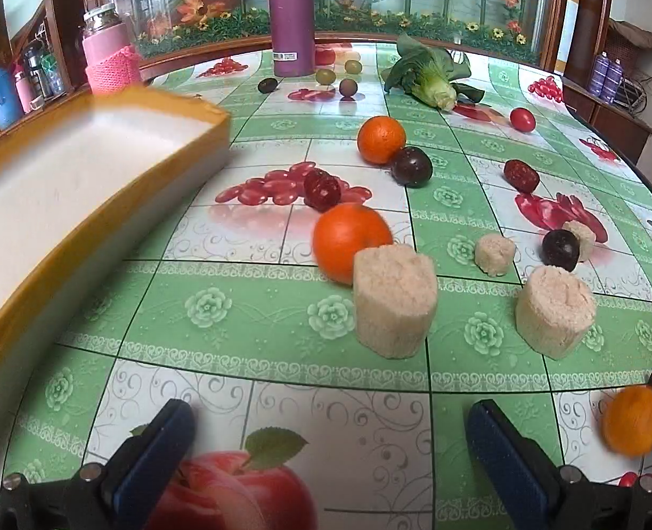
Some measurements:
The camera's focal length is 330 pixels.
Along the viewing direction, how far away is point x=336, y=184?
A: 33.8 inches B: 7.4 inches C: 3.5 inches D: 15.8 inches
B
Please tell me the depth of point x=217, y=116 as seen from the camera.
A: 3.1 inches B: 4.9 inches C: 1.9 inches D: 7.8 inches
D
Distance of point x=578, y=174 from the lens?
A: 9.8 inches B: 5.9 inches
A
How far into the scene is point x=217, y=64, counting from the camera?
A: 9.9 inches B: 19.5 inches
B
Where along the depth axis is point x=270, y=295, counting from the camera?
A: 9.1 inches B: 14.7 inches C: 3.5 inches D: 5.7 inches
D
